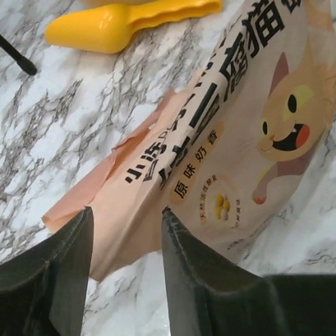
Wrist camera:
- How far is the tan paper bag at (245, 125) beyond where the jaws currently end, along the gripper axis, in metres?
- approx. 0.068 metres
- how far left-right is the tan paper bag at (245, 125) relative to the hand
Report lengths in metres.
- right: 0.069 metres
